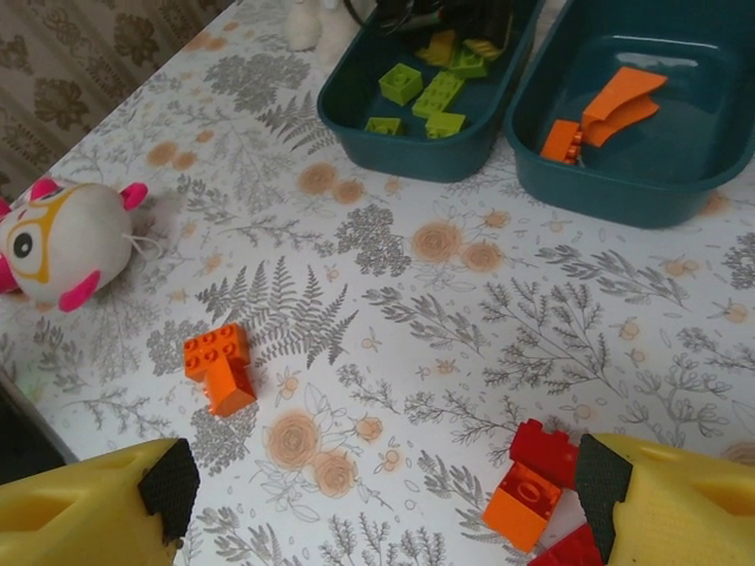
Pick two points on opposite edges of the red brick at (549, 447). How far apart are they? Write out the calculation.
Actual size ~ 2.7 cm
Endpoints: (539, 474), (557, 431)
Size in the image = sqrt((557 - 539)**2 + (474 - 431)**2) = 47 px
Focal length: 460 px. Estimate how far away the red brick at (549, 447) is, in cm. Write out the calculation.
Depth = focal length * actual size / size in the image = 460 * 2.7 / 47 = 26.4 cm
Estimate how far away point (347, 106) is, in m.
0.445
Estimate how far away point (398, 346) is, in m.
0.354
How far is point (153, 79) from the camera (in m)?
0.629
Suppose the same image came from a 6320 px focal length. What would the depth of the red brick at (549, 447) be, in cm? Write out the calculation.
Depth = focal length * actual size / size in the image = 6320 * 2.7 / 47 = 363.1 cm
